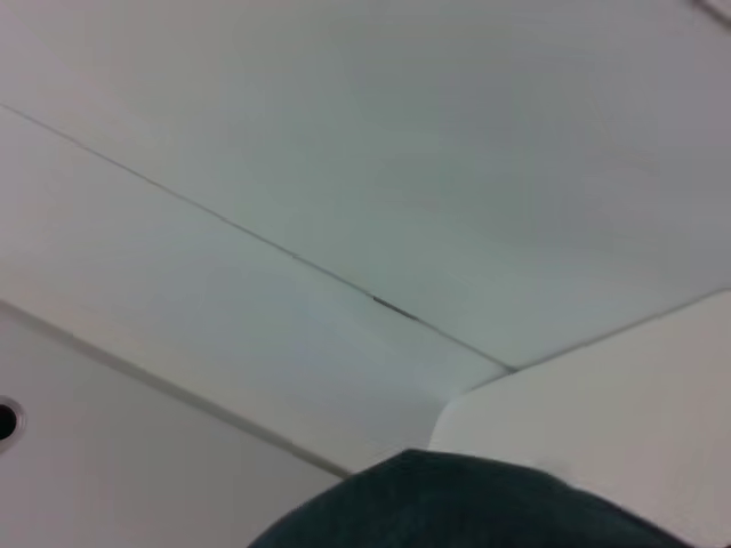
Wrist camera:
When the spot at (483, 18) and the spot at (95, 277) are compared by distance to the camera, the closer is the spot at (483, 18).
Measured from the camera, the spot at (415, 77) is 353 mm away.
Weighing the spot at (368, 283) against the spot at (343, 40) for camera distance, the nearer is the spot at (343, 40).
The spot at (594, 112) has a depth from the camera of 335 mm.
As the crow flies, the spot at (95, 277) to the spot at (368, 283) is 392 mm.
